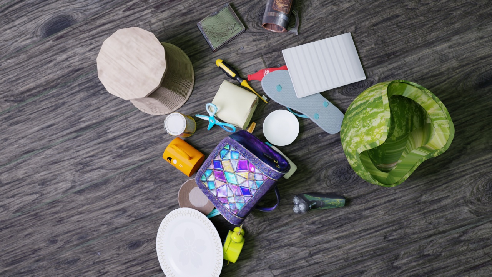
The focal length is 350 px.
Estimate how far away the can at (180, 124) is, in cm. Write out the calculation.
Opposite edges: (163, 124), (196, 124)
Physical span parallel to the image plane ~ 9.4 cm
Apparent span = 196 - 163 = 33 px
Distance from the camera = focal length * physical span / apparent span = 350 * 9.4 / 33 = 99.7 cm
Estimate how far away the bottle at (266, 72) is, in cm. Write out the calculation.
Opposite edges: (247, 80), (285, 65)
Physical span parallel to the image plane ~ 11.8 cm
Apparent span = sqrt((285 - 247)**2 + (80 - 65)**2) = 41 px
Distance from the camera = focal length * physical span / apparent span = 350 * 11.8 / 41 = 100.7 cm
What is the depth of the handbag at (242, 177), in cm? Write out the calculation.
Opposite edges: (270, 147), (215, 207)
Physical span parallel to the image plane ~ 22.2 cm
Apparent span = sqrt((270 - 215)**2 + (207 - 147)**2) = 81 px
Distance from the camera = focal length * physical span / apparent span = 350 * 22.2 / 81 = 95.9 cm
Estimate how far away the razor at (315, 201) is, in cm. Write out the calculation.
Opposite edges: (293, 206), (345, 198)
Physical span parallel to the image plane ~ 14.7 cm
Apparent span = sqrt((345 - 293)**2 + (206 - 198)**2) = 53 px
Distance from the camera = focal length * physical span / apparent span = 350 * 14.7 / 53 = 97.1 cm
